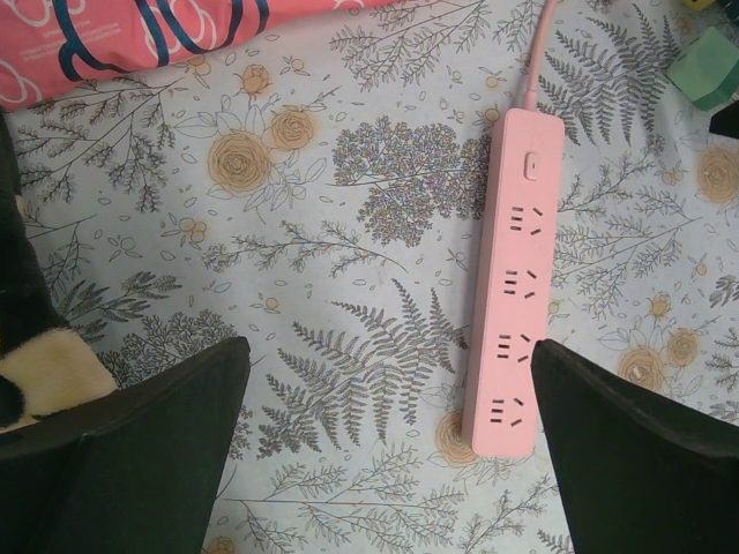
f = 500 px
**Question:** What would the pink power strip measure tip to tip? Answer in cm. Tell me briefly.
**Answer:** Around 22.8 centimetres, longest side.

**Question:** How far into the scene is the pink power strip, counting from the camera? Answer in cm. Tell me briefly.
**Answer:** About 32.4 centimetres.

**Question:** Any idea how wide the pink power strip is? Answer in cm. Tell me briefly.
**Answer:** I'd say 4.8 centimetres.

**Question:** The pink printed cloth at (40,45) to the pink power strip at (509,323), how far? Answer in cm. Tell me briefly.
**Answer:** Estimated: 30.6 centimetres.

